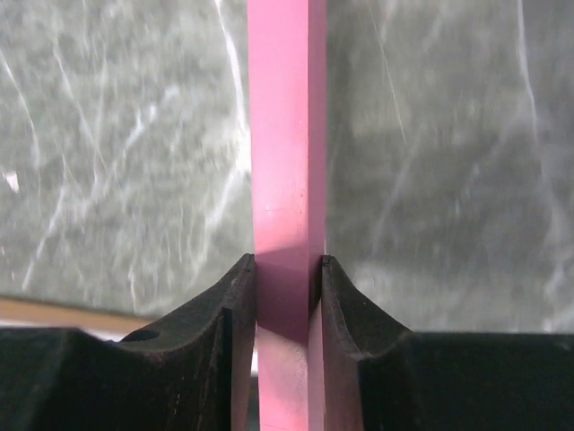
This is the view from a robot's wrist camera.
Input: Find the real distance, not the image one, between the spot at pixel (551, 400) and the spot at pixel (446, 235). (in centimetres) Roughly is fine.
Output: 13cm.
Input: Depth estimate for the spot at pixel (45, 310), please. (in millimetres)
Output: 240mm.
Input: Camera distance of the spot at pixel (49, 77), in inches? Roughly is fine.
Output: 8in.
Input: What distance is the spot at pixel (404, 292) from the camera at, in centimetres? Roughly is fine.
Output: 17cm.
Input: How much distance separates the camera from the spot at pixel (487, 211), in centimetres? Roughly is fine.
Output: 15cm.
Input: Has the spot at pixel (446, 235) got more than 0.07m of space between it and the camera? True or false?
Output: True.
